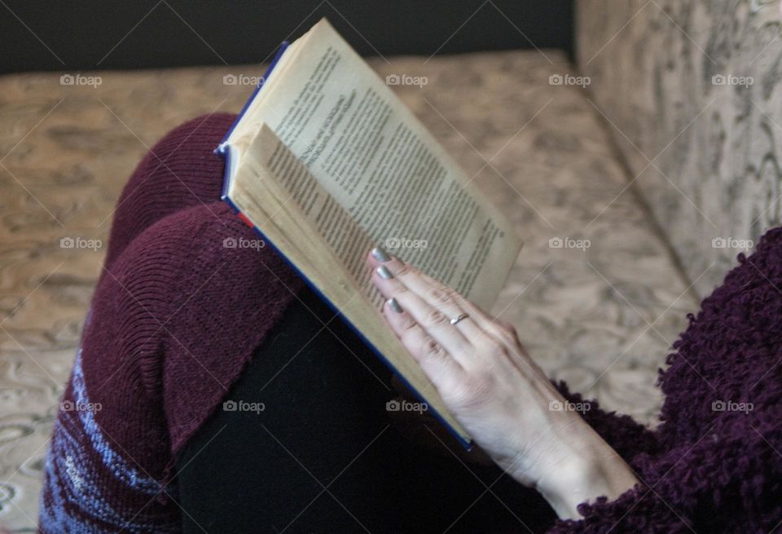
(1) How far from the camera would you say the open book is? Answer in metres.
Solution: ~0.790 meters
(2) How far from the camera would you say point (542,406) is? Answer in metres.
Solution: ~0.742 meters
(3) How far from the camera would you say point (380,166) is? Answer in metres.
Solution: ~0.813 meters
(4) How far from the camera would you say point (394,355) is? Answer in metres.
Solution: ~0.731 meters
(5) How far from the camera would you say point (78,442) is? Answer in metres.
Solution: ~0.764 meters
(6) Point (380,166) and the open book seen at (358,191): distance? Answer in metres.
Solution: ~0.030 meters
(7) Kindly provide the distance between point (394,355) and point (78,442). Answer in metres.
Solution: ~0.183 meters
